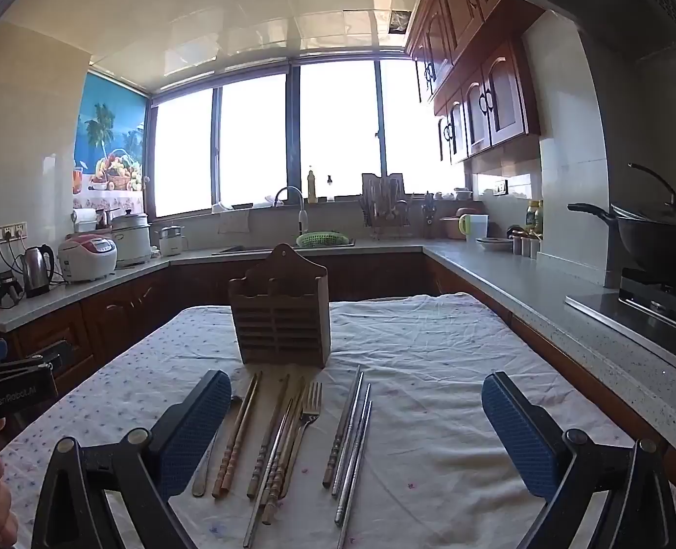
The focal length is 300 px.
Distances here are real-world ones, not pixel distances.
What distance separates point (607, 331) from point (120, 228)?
2052 mm

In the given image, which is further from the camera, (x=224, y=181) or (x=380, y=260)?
(x=224, y=181)

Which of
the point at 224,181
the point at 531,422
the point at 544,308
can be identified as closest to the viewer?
the point at 531,422

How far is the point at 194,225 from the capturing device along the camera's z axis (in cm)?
207.6

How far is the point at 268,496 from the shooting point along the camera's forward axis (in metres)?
0.199

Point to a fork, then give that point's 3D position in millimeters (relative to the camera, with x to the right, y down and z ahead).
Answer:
[307, 420], at (-37, 168, 319)

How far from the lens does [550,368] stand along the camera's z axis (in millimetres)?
355

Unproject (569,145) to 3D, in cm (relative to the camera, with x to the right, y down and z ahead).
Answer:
(67.5, -39.5, 63.5)

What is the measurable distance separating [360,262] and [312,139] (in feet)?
3.835

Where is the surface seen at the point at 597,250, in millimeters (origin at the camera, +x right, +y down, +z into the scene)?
(680, -72, 571)

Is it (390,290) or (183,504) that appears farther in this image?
(390,290)

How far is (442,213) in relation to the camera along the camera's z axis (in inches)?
74.65

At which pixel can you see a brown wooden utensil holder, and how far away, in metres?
[282,319], 0.444 metres

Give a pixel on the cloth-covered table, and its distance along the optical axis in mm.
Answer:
(446, 351), 462 mm

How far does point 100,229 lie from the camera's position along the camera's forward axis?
1.481 meters

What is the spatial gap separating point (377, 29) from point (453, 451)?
230.2 cm

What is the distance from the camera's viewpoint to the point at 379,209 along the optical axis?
1789mm

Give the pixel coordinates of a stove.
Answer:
(664, 303)

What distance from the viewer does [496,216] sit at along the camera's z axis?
1692mm

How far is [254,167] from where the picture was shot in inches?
85.71

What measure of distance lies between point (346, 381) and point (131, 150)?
2.585m

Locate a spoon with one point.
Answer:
(209, 454)
